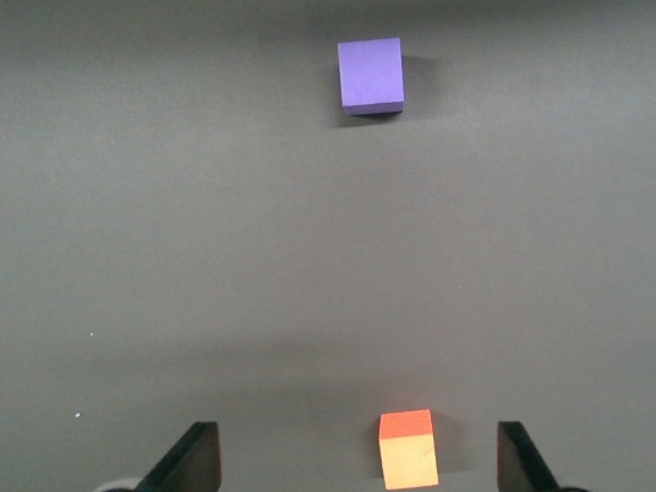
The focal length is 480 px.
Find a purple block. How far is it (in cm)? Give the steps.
Pixel: (370, 64)
Edge pixels: (341, 79), (402, 74)
Apparent span = √((402 − 341)² + (79 − 74)²) = 61 px
Physical span ≈ 5.9 cm
Distance = focal length × physical span / apparent span = 480 × 5.9 / 61 = 46.4 cm
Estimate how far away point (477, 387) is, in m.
0.57
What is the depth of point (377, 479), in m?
0.59
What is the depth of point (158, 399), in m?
0.59
